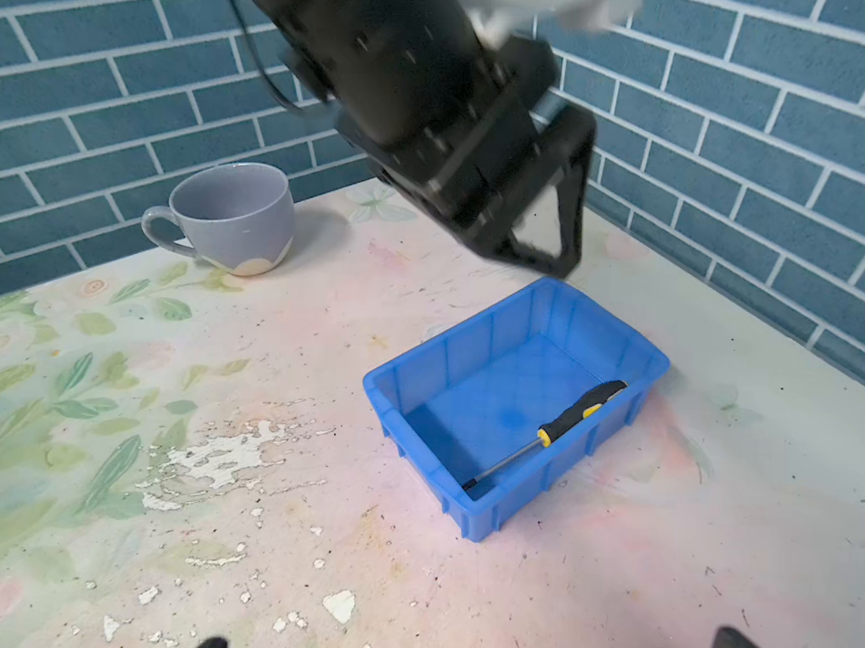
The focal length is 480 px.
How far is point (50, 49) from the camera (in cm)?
48.1
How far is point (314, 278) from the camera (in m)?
0.544
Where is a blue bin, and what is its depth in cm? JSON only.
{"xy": [467, 393], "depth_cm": 42.2}
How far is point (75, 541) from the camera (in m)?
0.339
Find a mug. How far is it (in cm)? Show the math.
Pixel: (221, 225)
Edge pixels: (172, 191), (293, 234)
Size in the image = √((293 − 172)² + (234 − 191)²) = 128 px
Physical size ≈ 13.7 cm
Distance from the camera = focal length × physical size / size in the image = 480 × 13.7 / 128 = 51.4 cm
